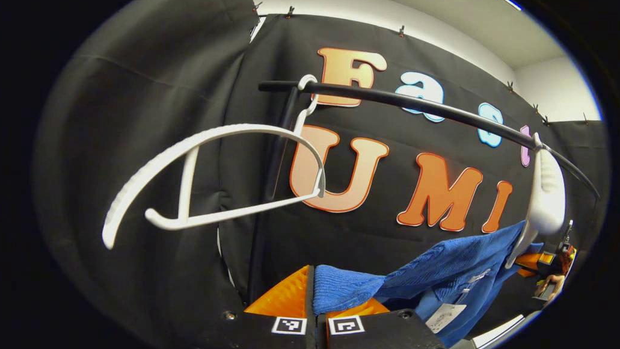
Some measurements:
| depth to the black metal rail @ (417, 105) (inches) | 7.3 |
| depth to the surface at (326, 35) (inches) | 25.1 |
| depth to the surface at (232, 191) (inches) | 27.3 |
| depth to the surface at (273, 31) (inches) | 25.7 |
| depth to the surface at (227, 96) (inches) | 24.9 |
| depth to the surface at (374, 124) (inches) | 24.9 |
